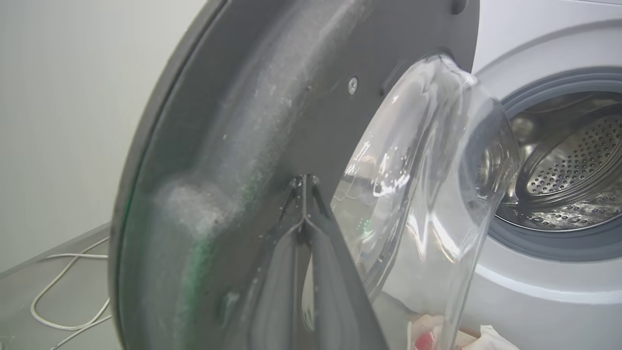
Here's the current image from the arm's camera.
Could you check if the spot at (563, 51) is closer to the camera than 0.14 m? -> no
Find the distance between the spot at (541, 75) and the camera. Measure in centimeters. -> roughly 35.5 cm
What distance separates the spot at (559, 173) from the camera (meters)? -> roughly 0.649 m
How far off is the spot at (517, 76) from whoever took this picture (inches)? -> roughly 14.6 in
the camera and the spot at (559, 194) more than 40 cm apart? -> yes
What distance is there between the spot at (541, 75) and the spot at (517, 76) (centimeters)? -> roughly 3.2 cm
